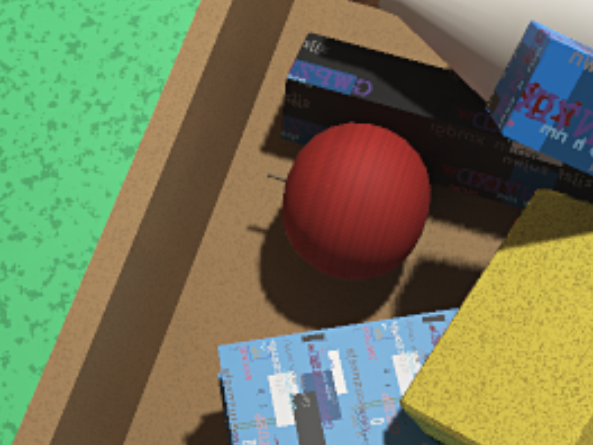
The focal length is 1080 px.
**Question:** Straight-line distance, the sponge near [558, 344] to pixel [23, 66] in inches? Leave out the unit.
**Answer:** 13.7

**Question:** What's the depth to the sponge near [558, 344] in inches? Leave out the unit.
**Answer:** 16.7

**Question:** What is the direct line distance between pixel [189, 41] and pixel [528, 176] in inches? Leave out the unit.
**Answer:** 7.2

**Question:** How far would I have to move to get from pixel [360, 342] to pixel [165, 39] in a straight line in inches? Leave out the unit.
**Answer:** 9.0

**Question:** Determine the distance from pixel [479, 79] to pixel [416, 297]. Answer in inches. Leave out the unit.
**Answer:** 4.8

**Question:** From where this photo was taken, how far away is pixel [479, 79] in inches? Leave out the unit.
**Answer:** 19.5

